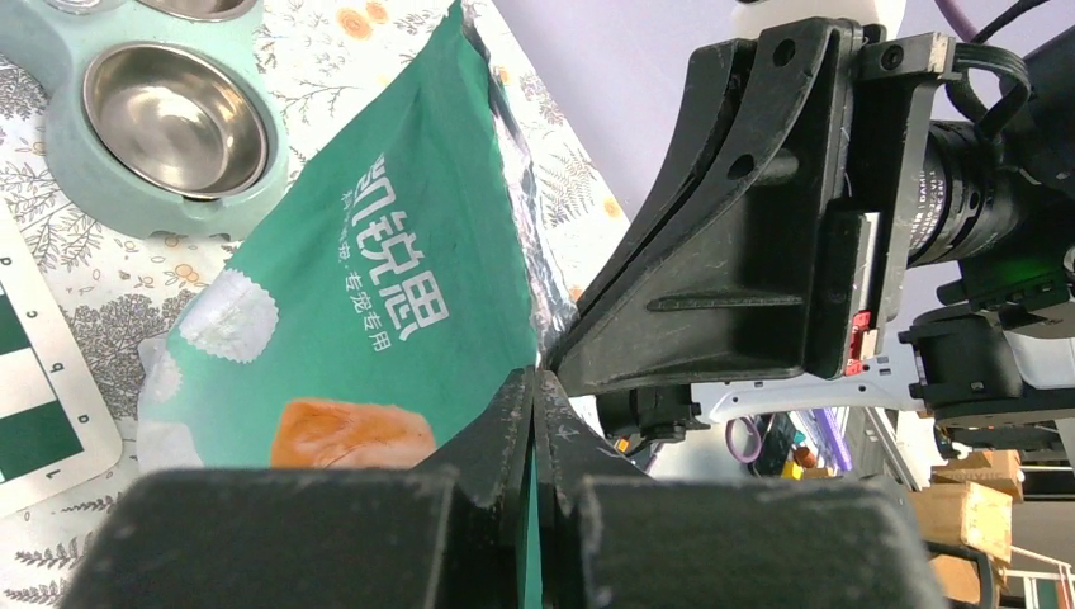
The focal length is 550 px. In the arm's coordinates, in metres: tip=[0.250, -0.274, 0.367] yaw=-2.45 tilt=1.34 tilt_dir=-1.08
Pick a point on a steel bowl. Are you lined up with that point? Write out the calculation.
Steel bowl: at (173, 117)
Spot straight below the gripper: (220, 476)
Gap right in the picture ≈ -0.094 m
Gap up in the picture ≈ 0.256 m
Picture right, in the arm's axes = (cos(yaw), sin(yaw)) = (cos(-2.45), sin(-2.45)) = (-0.770, -0.638)
Picture up, in the arm's axes = (-sin(yaw), cos(yaw)) = (0.638, -0.770)
Move = gap right · picture right + gap up · picture up = -0.094 · (-0.770, -0.638) + 0.256 · (0.638, -0.770) = (0.236, -0.137) m
Goal = tip + move = (0.250, -0.274) + (0.236, -0.137) = (0.486, -0.411) m
Distance to move = √(0.236² + (-0.137)²) = 0.273 m
Lined up (within 0.02 m)? 0.273 ≥ 0.02, so no
